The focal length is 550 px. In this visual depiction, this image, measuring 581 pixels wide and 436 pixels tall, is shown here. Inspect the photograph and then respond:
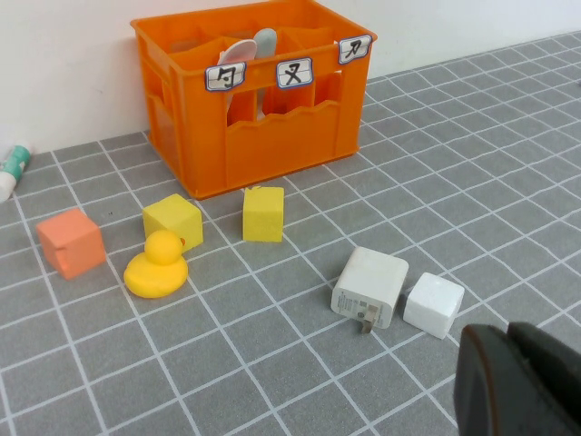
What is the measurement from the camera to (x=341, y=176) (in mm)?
578

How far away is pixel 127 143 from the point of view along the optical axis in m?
0.628

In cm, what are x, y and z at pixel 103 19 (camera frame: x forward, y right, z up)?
(56.4, -18.7, 21.0)

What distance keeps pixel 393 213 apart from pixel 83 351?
0.979ft

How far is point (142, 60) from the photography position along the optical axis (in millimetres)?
546

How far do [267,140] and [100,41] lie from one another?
0.209m

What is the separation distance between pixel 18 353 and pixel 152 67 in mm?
281

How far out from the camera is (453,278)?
0.459 metres

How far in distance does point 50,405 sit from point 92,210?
0.702 feet

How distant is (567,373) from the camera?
0.089 meters

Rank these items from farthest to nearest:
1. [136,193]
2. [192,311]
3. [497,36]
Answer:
1. [497,36]
2. [136,193]
3. [192,311]

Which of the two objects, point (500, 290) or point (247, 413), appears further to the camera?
point (500, 290)

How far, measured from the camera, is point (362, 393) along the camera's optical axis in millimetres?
372

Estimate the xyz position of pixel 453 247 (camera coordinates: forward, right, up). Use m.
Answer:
(0.490, 0.148, -0.020)

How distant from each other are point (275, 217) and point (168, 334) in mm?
134

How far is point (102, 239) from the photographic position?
46.1 cm

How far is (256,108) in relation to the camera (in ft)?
1.667

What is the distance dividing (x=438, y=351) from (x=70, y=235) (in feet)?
0.981

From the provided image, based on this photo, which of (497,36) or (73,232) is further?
(497,36)

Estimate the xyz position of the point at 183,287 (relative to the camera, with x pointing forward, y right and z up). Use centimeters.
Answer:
(45.2, -8.5, -5.1)

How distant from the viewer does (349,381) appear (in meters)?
0.379

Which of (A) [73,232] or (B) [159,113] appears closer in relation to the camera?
(A) [73,232]

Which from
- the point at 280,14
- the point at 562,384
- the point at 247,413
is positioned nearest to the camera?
the point at 562,384
